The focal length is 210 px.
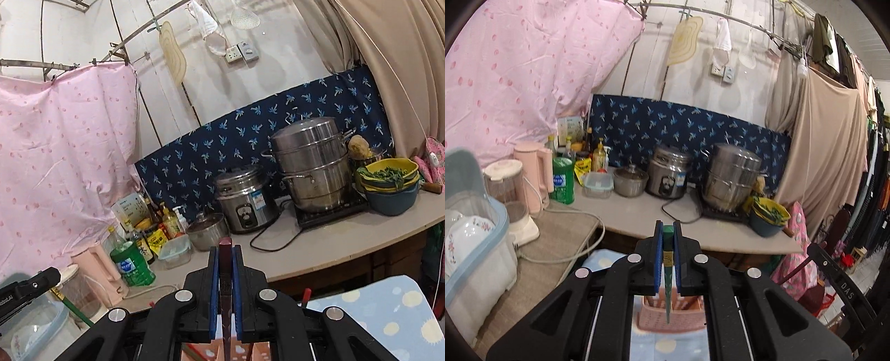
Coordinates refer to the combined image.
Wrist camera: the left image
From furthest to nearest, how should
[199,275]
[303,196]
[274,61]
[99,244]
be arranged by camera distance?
[274,61]
[303,196]
[99,244]
[199,275]

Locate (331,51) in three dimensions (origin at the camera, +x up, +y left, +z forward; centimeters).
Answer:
(70.3, -56.9, 88.5)

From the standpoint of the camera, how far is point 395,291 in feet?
1.066

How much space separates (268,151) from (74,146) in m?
0.992

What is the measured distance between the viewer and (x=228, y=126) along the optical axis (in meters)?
1.080

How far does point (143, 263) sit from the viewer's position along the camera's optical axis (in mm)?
785

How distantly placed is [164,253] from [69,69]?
1.156 metres

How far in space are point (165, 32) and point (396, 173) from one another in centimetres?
118.1

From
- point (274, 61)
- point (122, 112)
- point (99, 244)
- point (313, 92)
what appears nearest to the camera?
point (99, 244)

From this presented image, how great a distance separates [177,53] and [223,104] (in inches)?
15.84

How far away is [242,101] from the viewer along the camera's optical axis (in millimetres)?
1145

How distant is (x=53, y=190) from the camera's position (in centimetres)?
68.7

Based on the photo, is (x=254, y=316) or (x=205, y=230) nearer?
(x=254, y=316)

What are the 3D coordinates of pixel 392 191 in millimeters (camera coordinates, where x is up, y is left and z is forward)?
(-19, -527, 514)

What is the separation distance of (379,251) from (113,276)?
96.3 cm

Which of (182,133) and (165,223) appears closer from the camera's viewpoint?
(165,223)

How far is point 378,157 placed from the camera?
732 millimetres

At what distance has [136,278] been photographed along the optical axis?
29.21 inches

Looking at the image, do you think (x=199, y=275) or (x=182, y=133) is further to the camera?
(x=182, y=133)

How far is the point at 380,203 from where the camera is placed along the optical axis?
1.907ft

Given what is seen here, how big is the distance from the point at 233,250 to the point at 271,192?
2.790 ft

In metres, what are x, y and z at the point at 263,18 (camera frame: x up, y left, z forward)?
(0.964, -0.232, 0.992)

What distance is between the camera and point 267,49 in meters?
1.040
